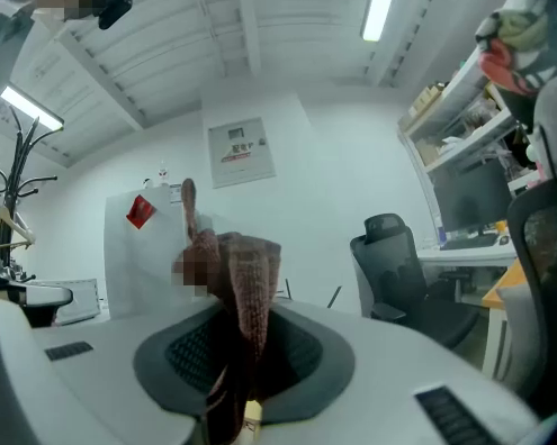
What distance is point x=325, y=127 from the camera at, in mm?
1547 mm
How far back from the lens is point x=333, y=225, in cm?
117.8 cm
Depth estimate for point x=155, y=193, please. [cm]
78.5 cm
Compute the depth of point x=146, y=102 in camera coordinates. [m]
1.327 m
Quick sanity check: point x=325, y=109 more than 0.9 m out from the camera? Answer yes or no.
yes
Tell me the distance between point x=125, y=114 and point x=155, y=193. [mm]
1491 mm
